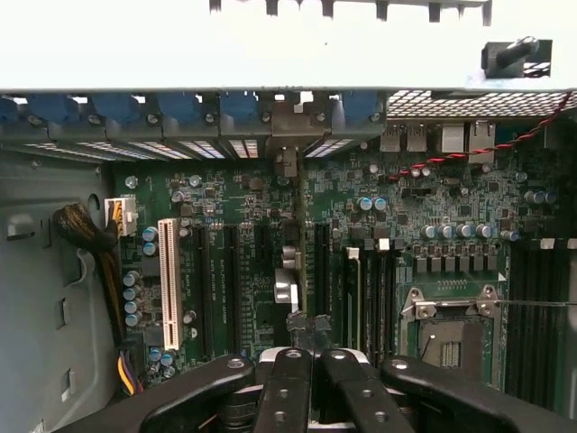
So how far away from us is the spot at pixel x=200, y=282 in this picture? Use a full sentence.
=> The camera is separated from the spot at pixel x=200, y=282 by 24.1 cm.
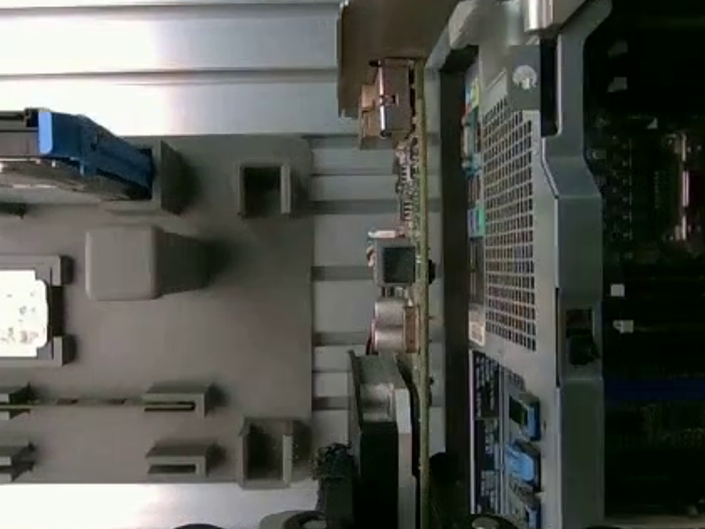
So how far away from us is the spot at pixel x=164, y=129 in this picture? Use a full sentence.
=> The camera is separated from the spot at pixel x=164, y=129 by 39.8 cm.
